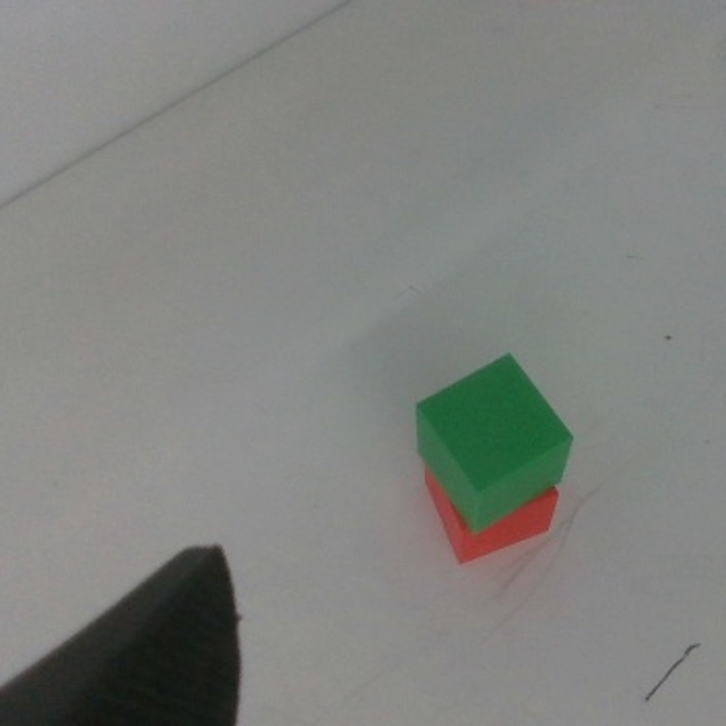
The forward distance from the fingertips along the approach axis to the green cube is 27.5 centimetres.
